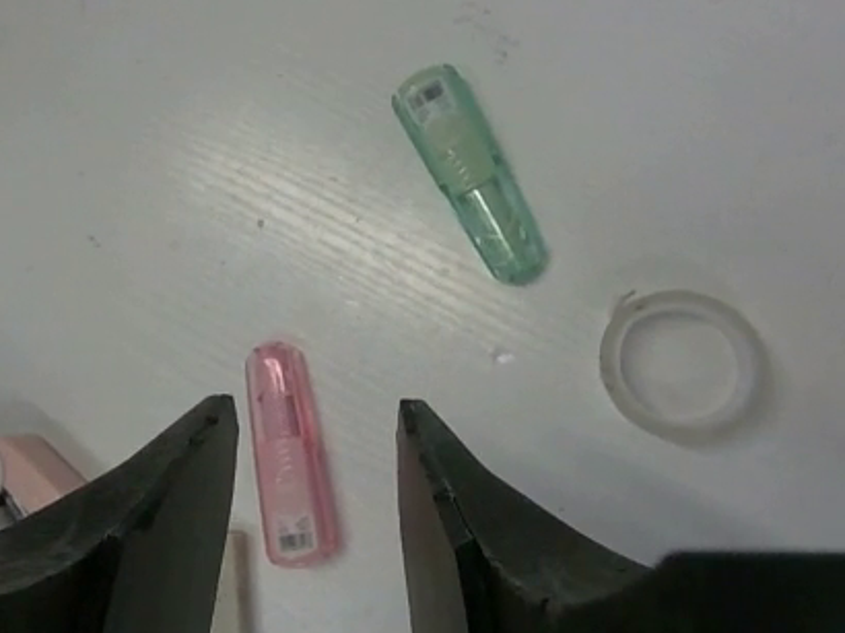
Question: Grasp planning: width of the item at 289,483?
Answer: 26 millimetres

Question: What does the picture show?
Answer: A gripper's two dark jaws are above a pale surface holding a pink translucent stick-shaped item, a similar green one and a whitish ring that looks like a roll of tape.

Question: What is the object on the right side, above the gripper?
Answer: A whitish ring, like a roll of clear tape

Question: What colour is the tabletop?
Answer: White or pale grey

